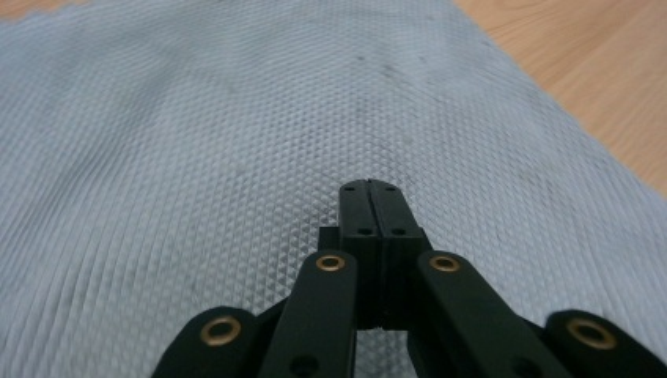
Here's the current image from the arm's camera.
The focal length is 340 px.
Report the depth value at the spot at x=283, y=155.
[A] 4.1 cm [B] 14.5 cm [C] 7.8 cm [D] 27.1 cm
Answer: B
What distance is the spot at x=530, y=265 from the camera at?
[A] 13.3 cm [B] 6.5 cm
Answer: A
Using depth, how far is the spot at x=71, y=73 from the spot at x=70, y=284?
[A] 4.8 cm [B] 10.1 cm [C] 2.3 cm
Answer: B
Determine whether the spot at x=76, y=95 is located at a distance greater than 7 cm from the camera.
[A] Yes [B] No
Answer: A
